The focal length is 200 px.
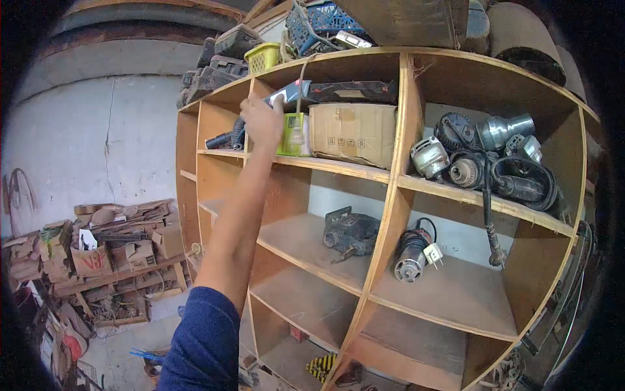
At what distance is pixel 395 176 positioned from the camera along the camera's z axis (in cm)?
29.5

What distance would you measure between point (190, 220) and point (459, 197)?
1299 mm

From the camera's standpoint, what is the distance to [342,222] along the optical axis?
534mm

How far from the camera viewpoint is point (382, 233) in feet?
1.065

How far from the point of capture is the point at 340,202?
2.330 feet

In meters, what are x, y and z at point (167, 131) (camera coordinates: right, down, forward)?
(-1.672, -0.884, 1.890)

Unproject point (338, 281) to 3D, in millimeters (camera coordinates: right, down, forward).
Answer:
(72, 167, 406)

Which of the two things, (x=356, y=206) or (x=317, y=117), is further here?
(x=356, y=206)

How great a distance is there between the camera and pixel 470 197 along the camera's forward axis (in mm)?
220

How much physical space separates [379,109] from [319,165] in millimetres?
168

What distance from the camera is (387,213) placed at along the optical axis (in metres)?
0.314

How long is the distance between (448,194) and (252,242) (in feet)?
1.003

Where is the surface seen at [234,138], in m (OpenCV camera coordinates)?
(-0.258, -0.243, 0.673)

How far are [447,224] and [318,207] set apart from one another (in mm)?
468

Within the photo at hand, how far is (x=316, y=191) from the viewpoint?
761 millimetres

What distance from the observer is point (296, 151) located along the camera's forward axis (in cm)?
51.0

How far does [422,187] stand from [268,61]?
0.513m

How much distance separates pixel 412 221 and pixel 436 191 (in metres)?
0.332

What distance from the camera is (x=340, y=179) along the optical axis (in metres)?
0.699
